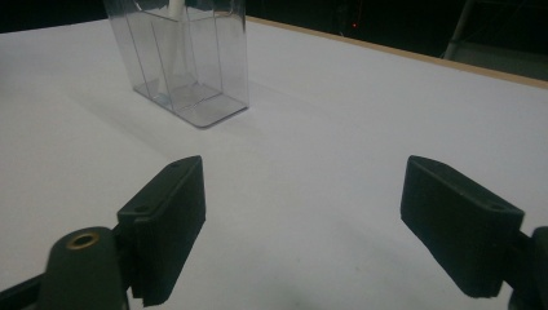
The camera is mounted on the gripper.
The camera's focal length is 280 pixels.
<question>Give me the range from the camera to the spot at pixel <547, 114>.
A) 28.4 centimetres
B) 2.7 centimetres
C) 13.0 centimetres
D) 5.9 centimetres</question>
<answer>A</answer>
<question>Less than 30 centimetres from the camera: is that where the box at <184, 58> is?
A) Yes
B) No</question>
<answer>A</answer>
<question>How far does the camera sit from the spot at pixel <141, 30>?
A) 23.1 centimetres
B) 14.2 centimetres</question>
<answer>A</answer>
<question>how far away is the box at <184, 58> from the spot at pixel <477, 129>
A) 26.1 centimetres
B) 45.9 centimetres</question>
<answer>A</answer>
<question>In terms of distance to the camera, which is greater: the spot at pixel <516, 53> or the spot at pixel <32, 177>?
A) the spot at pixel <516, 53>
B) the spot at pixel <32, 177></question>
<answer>A</answer>
